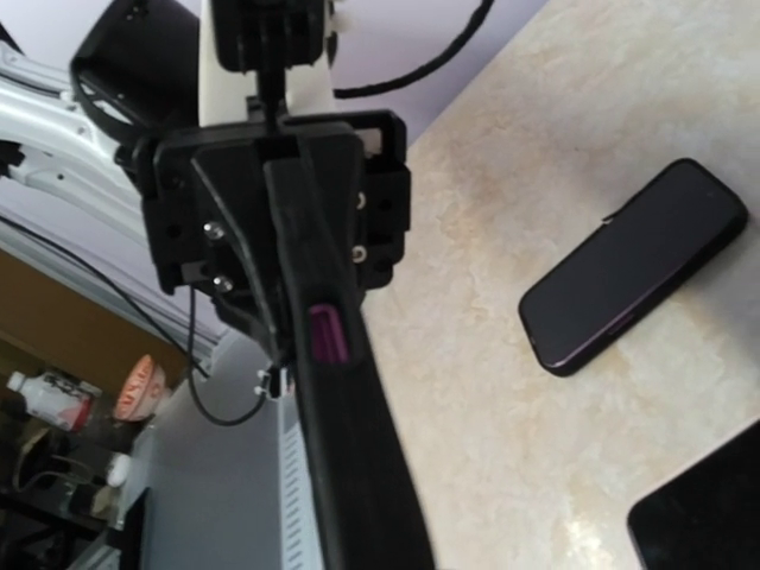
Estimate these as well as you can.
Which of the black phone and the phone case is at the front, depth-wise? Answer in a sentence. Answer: Checking the black phone against the phone case, the one with less depth is the phone case.
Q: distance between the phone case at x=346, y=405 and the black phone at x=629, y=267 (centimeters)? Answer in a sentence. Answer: The phone case and the black phone sit about 30.2 cm from each other.
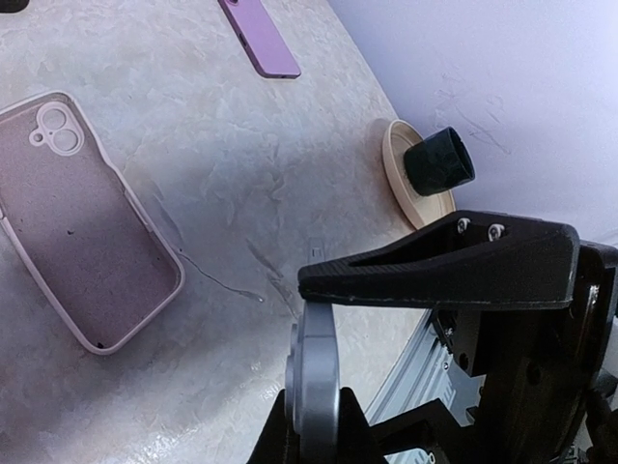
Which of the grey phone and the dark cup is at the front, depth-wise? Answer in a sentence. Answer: Checking the grey phone against the dark cup, the one with less depth is the grey phone.
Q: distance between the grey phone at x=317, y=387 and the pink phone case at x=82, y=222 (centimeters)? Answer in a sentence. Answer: The grey phone and the pink phone case sit about 17.1 cm from each other.
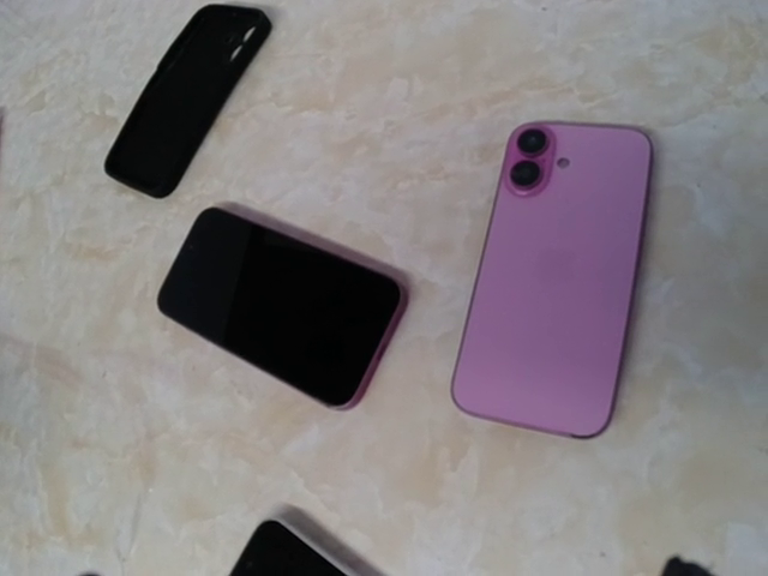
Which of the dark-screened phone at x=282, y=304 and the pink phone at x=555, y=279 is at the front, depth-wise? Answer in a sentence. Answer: Checking the dark-screened phone at x=282, y=304 against the pink phone at x=555, y=279, the one with less depth is the pink phone.
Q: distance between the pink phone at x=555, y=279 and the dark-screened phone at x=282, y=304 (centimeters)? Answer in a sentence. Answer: The pink phone at x=555, y=279 and the dark-screened phone at x=282, y=304 sit about 13.9 cm from each other.
